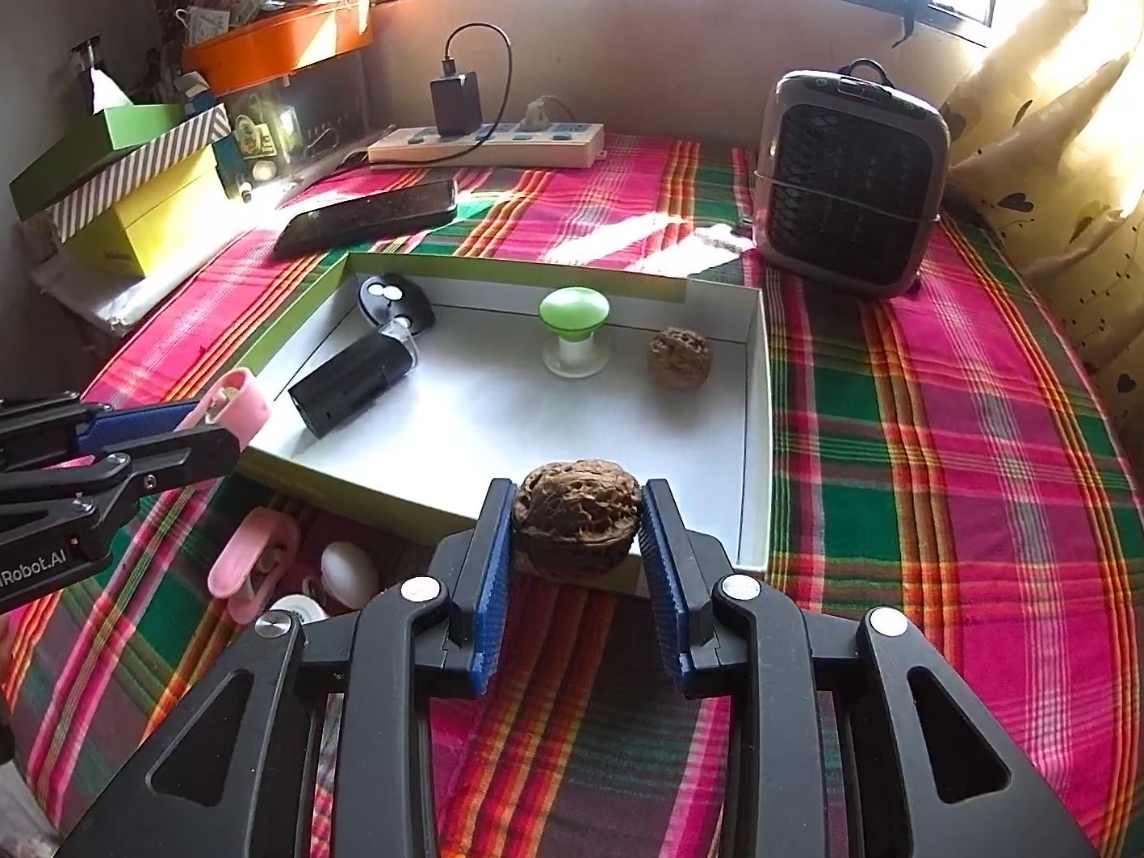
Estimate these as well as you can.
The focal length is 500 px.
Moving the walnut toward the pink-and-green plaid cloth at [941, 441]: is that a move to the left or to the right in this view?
right
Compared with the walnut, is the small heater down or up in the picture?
up
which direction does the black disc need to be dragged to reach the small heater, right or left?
right
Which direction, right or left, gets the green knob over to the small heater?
right
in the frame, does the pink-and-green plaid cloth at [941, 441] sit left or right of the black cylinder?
right
